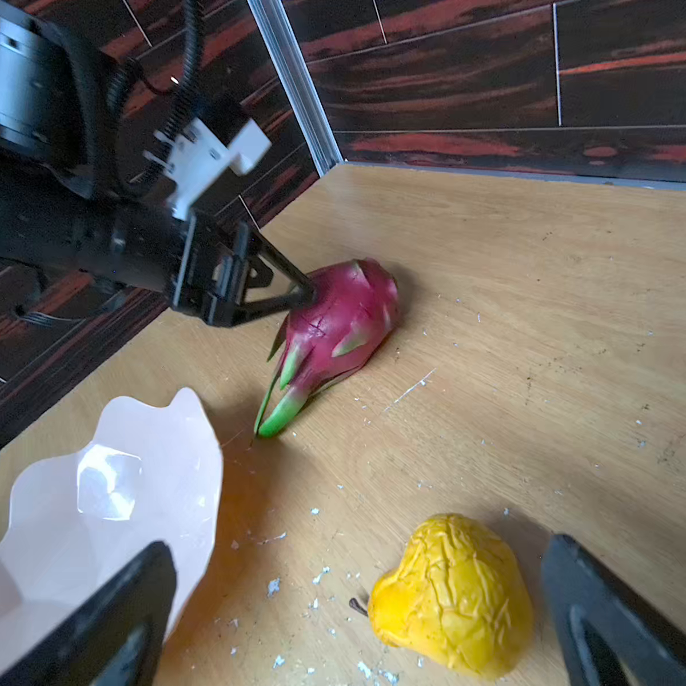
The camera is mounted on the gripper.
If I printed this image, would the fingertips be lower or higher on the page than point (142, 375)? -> lower
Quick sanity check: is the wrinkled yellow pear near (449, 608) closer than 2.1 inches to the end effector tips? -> no
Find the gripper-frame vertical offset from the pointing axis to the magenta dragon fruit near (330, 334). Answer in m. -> down by 0.05 meters
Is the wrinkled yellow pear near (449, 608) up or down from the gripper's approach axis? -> down
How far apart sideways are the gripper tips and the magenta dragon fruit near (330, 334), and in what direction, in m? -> left by 0.02 meters
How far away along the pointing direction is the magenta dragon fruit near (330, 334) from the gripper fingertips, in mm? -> 235 millimeters
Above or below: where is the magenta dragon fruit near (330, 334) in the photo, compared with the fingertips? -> above
